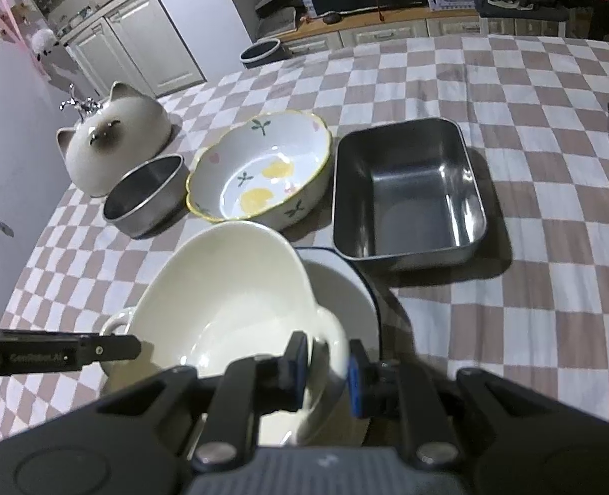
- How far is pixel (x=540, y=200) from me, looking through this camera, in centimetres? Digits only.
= 26.9
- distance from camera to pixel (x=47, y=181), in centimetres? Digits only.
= 96.6
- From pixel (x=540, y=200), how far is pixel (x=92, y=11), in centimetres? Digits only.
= 315.5
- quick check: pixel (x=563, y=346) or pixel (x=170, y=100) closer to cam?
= pixel (x=563, y=346)
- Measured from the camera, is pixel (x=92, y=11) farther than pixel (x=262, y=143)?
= Yes
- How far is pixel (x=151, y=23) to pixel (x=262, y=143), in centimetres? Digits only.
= 226.5
